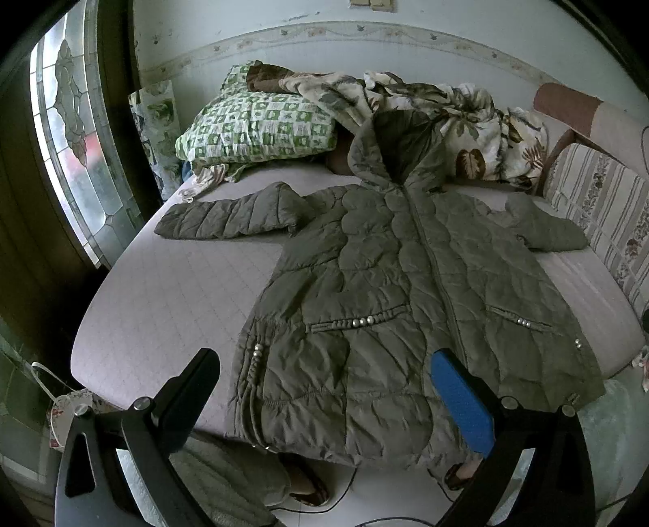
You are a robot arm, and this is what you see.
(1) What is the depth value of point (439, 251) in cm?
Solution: Around 41.5 cm.
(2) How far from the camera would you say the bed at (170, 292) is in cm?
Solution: Around 41.2 cm.
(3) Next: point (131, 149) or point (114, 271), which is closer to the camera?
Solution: Point (114, 271).
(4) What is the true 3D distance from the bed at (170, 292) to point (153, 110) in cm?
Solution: Around 80.6 cm.
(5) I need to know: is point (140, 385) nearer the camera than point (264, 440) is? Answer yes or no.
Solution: No.
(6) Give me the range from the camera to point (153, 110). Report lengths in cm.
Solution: Around 63.5 cm.
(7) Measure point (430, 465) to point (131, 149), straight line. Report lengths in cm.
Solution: Around 129.6 cm.
